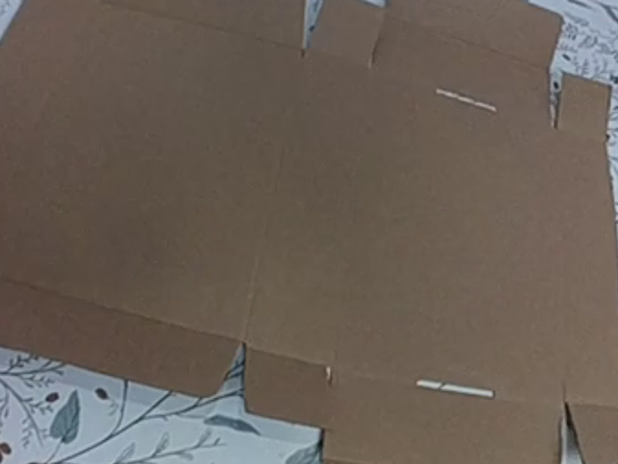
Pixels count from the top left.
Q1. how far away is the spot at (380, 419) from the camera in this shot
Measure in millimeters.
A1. ~395 mm

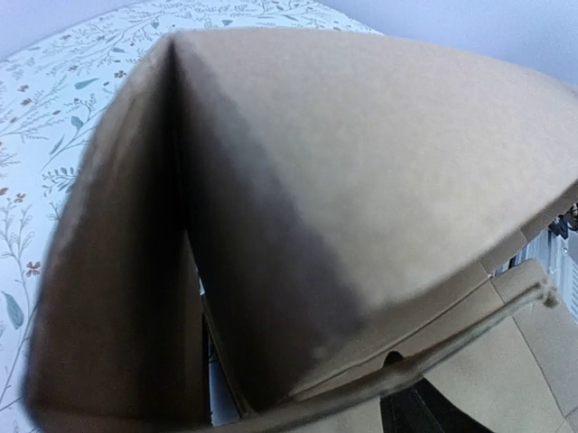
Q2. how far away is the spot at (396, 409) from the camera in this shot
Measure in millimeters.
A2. ~75 mm

